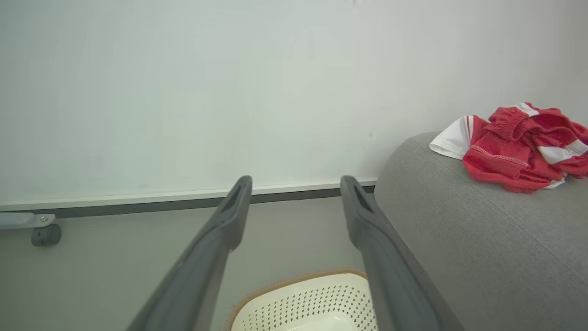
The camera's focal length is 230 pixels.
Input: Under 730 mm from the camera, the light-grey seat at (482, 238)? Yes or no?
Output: yes
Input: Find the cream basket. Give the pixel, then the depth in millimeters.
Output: (313, 304), 474 mm
